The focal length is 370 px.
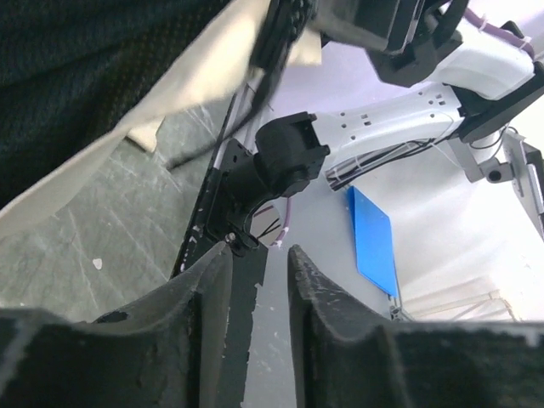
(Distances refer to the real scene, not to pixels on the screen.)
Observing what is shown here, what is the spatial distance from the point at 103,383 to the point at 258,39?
85 millimetres

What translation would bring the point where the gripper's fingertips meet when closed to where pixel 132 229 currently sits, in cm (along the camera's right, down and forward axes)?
(-13.7, 0.7, 22.5)

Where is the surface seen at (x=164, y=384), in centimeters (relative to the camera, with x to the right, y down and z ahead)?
(-1.7, 2.9, 5.7)

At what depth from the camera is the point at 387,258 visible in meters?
0.856

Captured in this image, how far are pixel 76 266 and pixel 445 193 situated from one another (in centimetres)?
107.4

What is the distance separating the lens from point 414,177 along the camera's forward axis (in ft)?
3.544

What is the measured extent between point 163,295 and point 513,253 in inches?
61.73

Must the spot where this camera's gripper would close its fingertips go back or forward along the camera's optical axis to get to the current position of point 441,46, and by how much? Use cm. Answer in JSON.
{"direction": "forward", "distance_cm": 12.7}

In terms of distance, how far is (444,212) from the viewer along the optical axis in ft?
3.896

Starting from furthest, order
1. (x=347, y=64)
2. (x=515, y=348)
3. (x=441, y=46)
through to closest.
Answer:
(x=347, y=64) > (x=441, y=46) > (x=515, y=348)

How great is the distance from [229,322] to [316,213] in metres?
0.347

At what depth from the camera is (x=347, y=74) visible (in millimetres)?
696

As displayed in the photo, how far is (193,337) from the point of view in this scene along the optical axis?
0.076m

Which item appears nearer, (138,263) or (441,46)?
(441,46)

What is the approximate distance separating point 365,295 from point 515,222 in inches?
32.36

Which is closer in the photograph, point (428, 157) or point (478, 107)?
point (478, 107)

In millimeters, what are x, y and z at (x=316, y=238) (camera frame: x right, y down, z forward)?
(81, 62, 664)

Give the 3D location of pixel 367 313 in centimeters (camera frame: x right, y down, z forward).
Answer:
(2.1, 2.4, 7.9)

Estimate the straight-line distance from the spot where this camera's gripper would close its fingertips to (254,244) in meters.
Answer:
0.352

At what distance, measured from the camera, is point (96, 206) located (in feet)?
1.162

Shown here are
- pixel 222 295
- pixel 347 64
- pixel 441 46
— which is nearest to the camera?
pixel 222 295

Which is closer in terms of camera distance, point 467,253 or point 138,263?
point 138,263

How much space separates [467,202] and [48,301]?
1179 mm

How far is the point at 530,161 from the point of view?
0.559 metres

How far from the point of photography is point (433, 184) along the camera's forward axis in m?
1.100

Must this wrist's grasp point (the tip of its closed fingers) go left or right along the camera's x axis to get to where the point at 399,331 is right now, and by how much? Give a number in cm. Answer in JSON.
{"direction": "right", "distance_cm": 1.7}

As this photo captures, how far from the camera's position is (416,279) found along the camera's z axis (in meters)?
1.453
